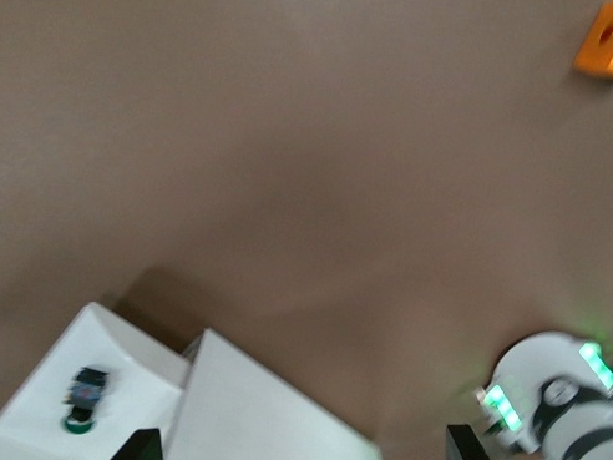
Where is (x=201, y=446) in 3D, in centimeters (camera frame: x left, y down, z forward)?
(10.6, 21.9, 48.1)

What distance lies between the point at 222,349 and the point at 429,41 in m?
0.477

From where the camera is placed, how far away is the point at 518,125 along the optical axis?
1.972 feet

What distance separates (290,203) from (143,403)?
33.0 cm

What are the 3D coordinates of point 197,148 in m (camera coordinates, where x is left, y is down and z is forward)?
(0.133, -0.099, 0.610)

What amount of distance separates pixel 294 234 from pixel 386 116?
0.634ft

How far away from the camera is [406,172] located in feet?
2.040

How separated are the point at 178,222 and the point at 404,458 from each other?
1.794 feet

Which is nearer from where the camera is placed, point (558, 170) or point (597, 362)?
point (558, 170)

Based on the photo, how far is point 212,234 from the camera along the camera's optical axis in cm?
64.9

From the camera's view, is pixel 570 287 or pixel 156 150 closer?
pixel 156 150

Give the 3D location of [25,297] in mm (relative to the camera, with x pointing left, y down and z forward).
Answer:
(385, 93, 677)

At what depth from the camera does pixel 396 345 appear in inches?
28.23

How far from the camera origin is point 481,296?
0.689 meters

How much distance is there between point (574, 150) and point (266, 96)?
40.2 cm

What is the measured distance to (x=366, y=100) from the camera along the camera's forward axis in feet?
1.935

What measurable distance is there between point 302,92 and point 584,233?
437 mm

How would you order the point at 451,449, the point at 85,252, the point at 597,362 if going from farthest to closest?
the point at 597,362 > the point at 85,252 > the point at 451,449

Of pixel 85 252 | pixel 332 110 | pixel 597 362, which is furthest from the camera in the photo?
pixel 597 362

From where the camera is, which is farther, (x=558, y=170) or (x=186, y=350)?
(x=186, y=350)

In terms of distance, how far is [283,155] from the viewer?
61.3 centimetres

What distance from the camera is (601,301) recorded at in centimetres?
69.5

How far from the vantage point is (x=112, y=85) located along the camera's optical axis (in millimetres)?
583
